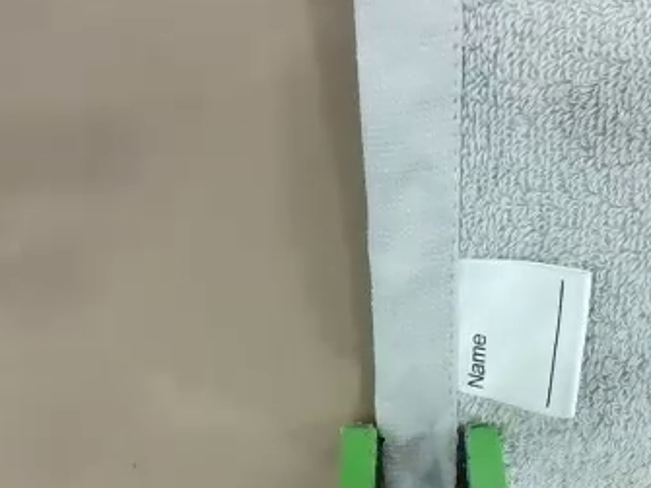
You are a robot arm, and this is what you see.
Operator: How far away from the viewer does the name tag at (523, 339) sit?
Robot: 14.0 cm from the camera.
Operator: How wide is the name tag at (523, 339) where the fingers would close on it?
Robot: I'd say 2.6 cm.
